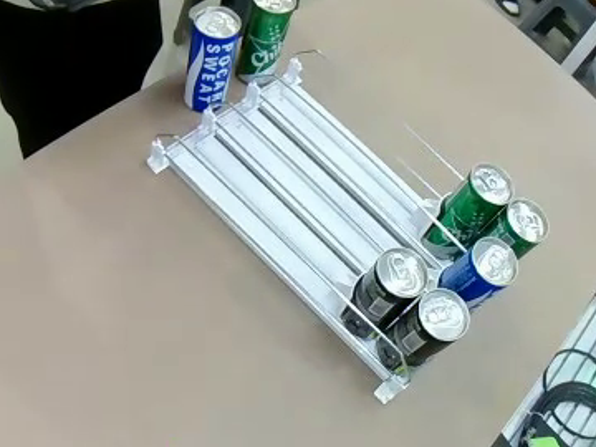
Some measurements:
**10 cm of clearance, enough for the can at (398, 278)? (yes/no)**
yes

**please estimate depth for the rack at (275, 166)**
Its depth is about 70.3 cm.

